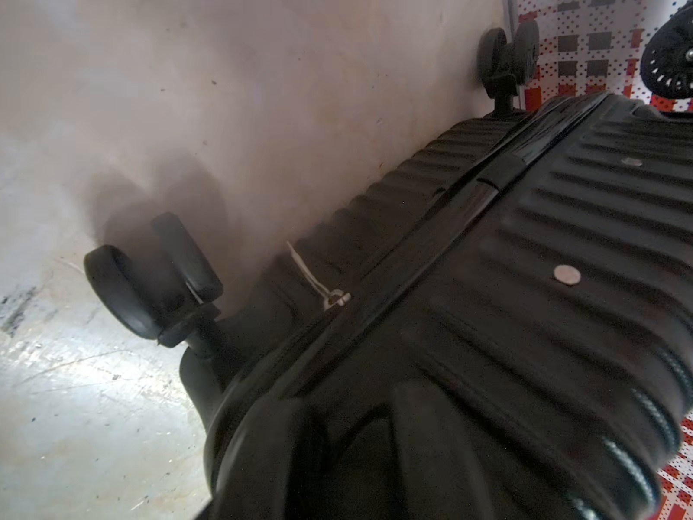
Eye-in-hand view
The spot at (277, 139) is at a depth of 20.0 cm.
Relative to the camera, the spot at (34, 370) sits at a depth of 16.3 cm.
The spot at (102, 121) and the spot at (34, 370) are 13.1 cm apart.
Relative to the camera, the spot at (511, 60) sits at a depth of 29.1 cm.
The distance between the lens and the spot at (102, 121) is 14.5 cm.
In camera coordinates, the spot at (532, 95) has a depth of 39.5 cm.
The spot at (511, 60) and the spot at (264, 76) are 26.0 cm apart.
